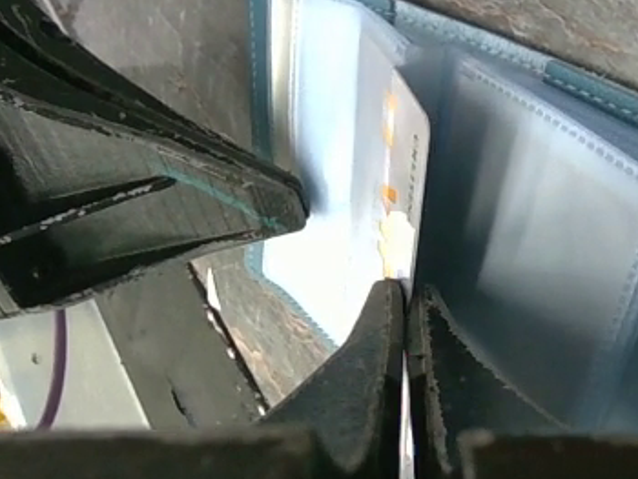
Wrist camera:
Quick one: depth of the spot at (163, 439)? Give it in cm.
3.6 centimetres

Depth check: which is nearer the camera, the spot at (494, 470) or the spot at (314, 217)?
the spot at (494, 470)

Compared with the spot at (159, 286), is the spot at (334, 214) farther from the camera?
no

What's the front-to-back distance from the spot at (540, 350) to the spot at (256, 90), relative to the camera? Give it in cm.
8.7 centimetres

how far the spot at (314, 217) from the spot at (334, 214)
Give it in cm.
1.5 centimetres

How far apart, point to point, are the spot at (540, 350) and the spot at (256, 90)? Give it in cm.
12.2 centimetres

